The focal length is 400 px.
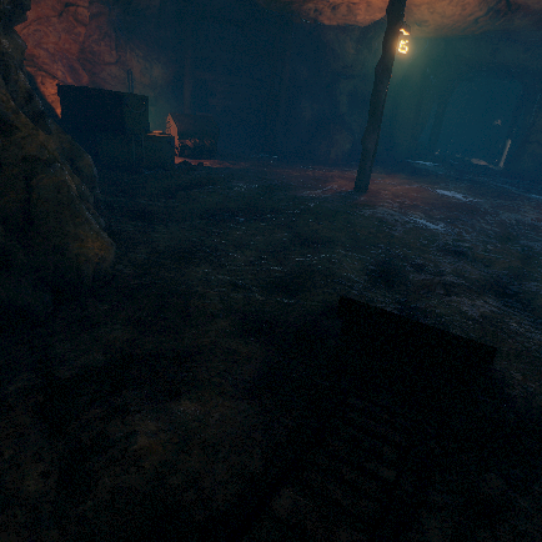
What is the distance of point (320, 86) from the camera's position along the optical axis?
17.4 meters

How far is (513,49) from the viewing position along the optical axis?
1736 cm

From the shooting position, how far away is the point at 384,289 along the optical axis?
538 centimetres

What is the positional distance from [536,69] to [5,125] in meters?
20.6

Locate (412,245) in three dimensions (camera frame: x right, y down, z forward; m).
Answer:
(2.66, -0.45, 7.40)

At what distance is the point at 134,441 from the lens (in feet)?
8.18

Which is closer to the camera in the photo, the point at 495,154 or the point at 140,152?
the point at 140,152

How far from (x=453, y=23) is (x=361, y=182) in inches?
240

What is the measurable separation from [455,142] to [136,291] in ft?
94.5

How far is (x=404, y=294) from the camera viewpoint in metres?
5.23

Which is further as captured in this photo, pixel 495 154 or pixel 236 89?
pixel 495 154

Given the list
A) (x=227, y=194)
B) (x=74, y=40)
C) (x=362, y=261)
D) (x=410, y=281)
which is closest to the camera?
(x=410, y=281)

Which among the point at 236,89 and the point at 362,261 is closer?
the point at 362,261

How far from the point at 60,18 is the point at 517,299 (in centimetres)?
1403

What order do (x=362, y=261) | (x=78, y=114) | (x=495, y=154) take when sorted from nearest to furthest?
(x=362, y=261) → (x=78, y=114) → (x=495, y=154)

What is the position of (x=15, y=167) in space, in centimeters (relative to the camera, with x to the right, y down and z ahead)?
(-269, -106, 453)

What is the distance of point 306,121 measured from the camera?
17044 mm

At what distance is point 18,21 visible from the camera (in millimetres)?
7570

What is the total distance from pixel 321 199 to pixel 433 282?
204 inches

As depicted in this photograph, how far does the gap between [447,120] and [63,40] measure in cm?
2378

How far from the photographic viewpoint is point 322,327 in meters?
3.98

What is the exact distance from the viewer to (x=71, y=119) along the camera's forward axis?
11.2 metres

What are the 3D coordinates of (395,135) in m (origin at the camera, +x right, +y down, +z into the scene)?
(6.27, -6.64, 20.45)
